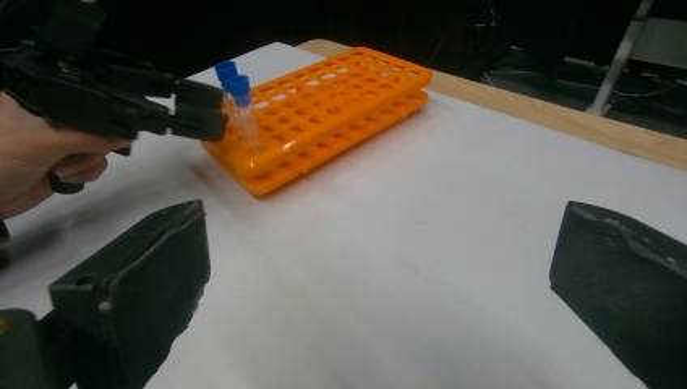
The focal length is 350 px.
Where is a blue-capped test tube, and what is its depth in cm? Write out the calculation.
Pixel: (243, 120)
Endpoints: (235, 77), (251, 152)
Size in the image = √((251 - 235)² + (152 - 77)²) = 77 px
True size ≈ 6.2 cm
Distance from the camera = focal length · true size / size in the image = 350 · 6.2 / 77 = 28.2 cm
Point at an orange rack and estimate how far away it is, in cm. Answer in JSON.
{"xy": [323, 107], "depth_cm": 34.5}
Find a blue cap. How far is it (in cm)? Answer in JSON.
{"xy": [237, 83], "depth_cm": 25.3}
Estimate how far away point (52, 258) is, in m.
0.29
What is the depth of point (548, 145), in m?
0.35
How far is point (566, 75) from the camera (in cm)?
176.6
